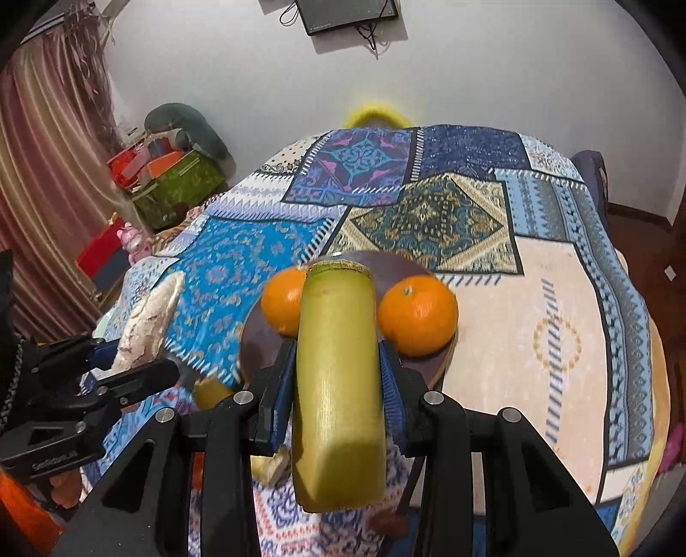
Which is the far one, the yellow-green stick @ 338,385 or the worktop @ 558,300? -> It would be the worktop.
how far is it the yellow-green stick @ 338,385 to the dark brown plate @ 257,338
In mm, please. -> roughly 173 mm
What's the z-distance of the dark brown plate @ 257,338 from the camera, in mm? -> Somewhere near 245 mm.
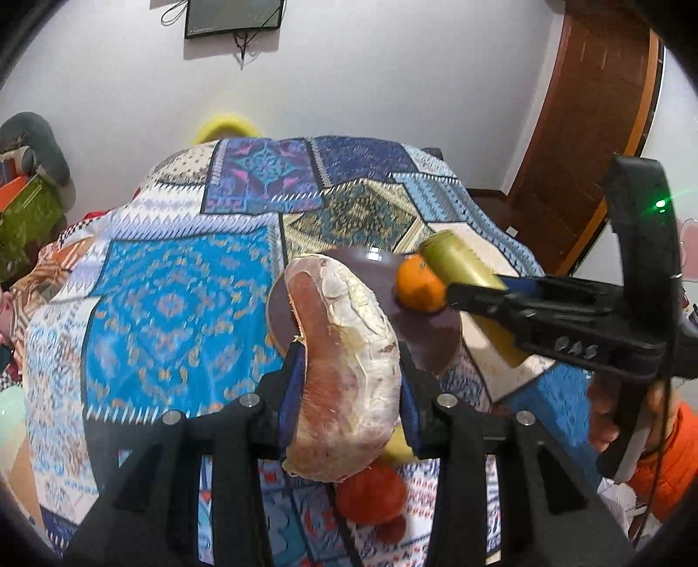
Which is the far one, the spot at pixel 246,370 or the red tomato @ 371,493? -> It would be the spot at pixel 246,370.
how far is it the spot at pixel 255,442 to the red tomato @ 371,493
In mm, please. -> roughly 121 mm
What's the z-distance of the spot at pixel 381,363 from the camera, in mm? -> Somewhere near 92 mm.
